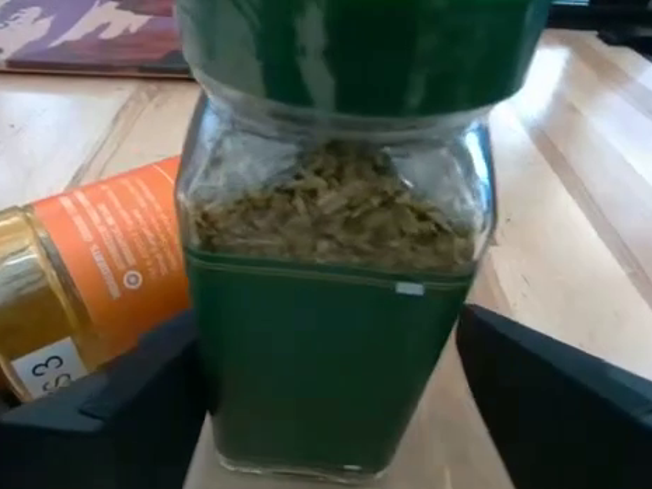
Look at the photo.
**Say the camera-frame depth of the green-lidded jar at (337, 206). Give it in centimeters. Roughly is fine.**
6 cm

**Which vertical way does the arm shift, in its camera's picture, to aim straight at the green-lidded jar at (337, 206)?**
up

